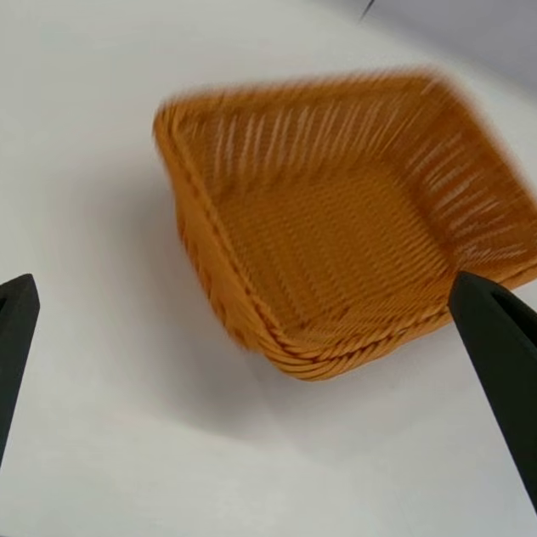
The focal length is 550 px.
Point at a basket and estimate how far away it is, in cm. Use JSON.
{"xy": [348, 213], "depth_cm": 44.7}
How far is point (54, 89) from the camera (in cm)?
38.3
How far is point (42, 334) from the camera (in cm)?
32.5
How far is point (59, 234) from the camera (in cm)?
35.0
